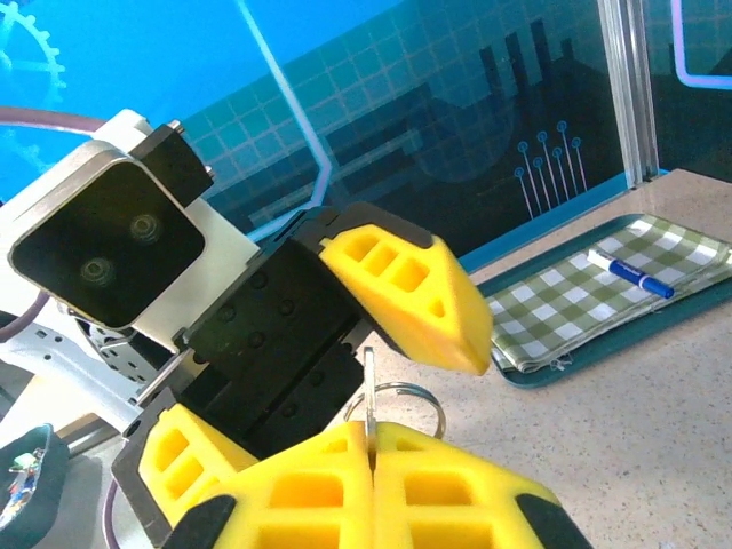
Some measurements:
distance from camera to the spot at (601, 423)? A rough figure will do.
Answer: It's about 448 mm away.
Is the spot at (176, 438) nearer to the camera than the spot at (543, 200), or the other way round?
Answer: It's the spot at (176, 438).
what is distance of the spot at (668, 106) to the camera
A rough figure will do.
Answer: Maybe 697 mm.
How far back from the lens is the spot at (206, 455)? A rough figure will do.
Answer: It's about 117 mm away.
Depth estimate for the spot at (381, 493), please. A rough figure will do.
Answer: The camera is 64 mm from the spot at (381, 493).
If I'm looking through this camera, how far away is the spot at (671, 367)? A rough figure will do.
Answer: The spot at (671, 367) sits about 463 mm away.
